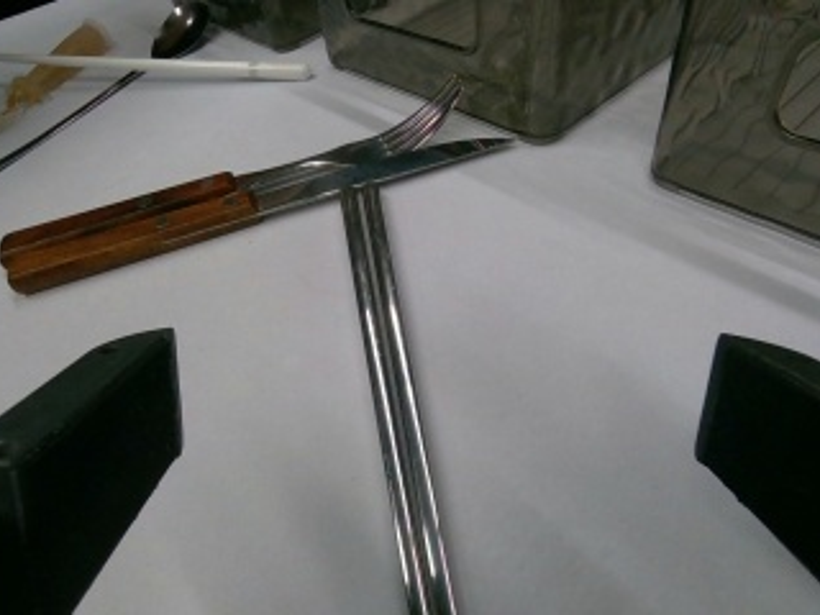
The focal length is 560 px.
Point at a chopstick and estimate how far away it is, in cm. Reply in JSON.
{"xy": [372, 249], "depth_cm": 19.8}
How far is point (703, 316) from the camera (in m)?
0.16
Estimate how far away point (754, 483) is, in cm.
7.7
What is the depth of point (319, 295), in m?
0.19
